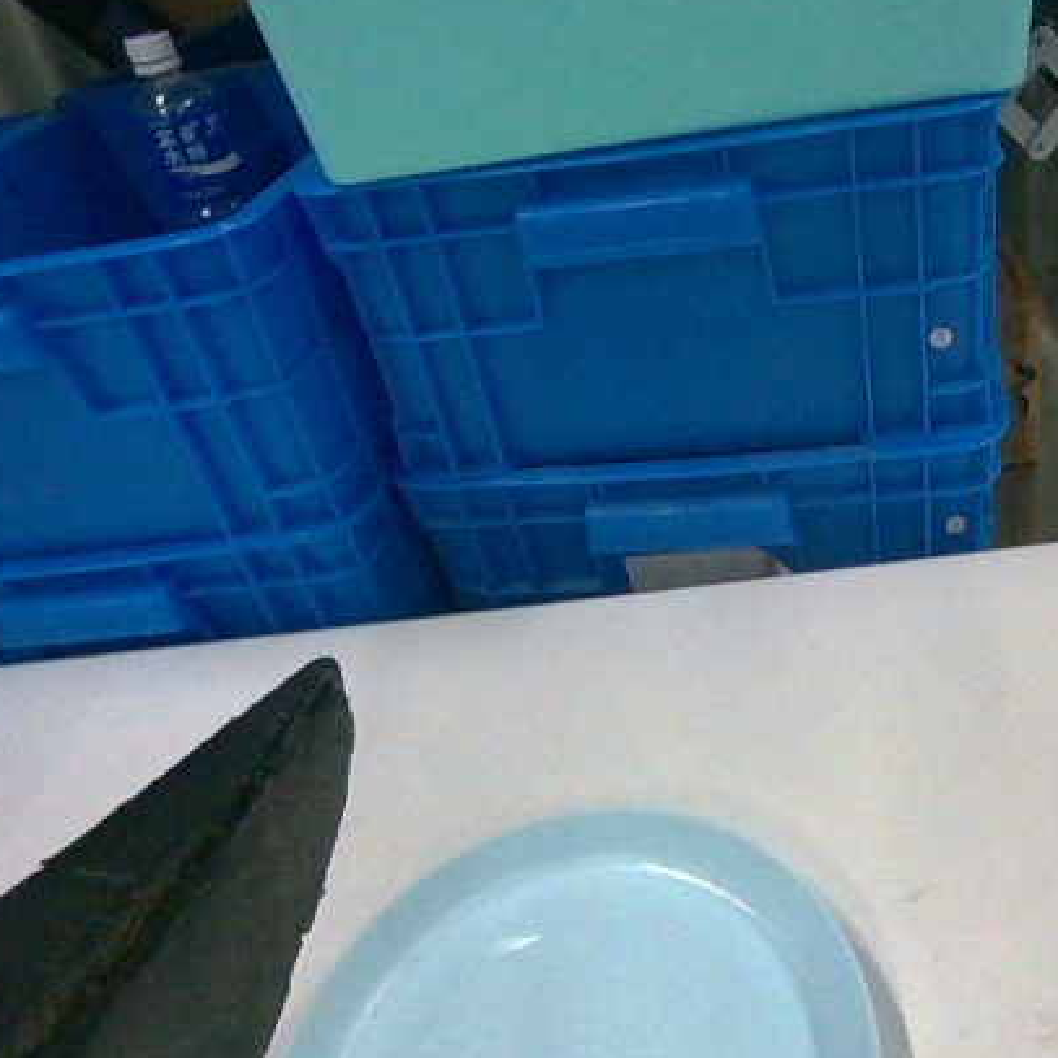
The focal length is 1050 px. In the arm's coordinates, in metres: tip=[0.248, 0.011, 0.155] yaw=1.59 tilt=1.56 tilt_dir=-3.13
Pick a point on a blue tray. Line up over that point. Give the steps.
Blue tray: at (593, 950)
Where the gripper would land: below the image
Offset right in the image: about -0.084 m
Offset up in the image: about 0.146 m
Image right, in the arm's axes = (cos(yaw), sin(yaw)) = (cos(1.59), sin(1.59)) = (-0.019, 1.000)
Image up, in the arm's axes = (-sin(yaw), cos(yaw)) = (-1.000, -0.019)
Move = offset right * image right + offset up * image up = -0.084 * (-0.019, 1.000) + 0.146 * (-1.000, -0.019) = (-0.144, -0.087) m
Target = tip + move = (0.248, 0.011) + (-0.144, -0.087) = (0.104, -0.076) m
Length of the move = sqrt((-0.144)^2 + (-0.087)^2) = 0.168 m
Lined up already (within 0.02 m)? 0.168 >= 0.02, so no
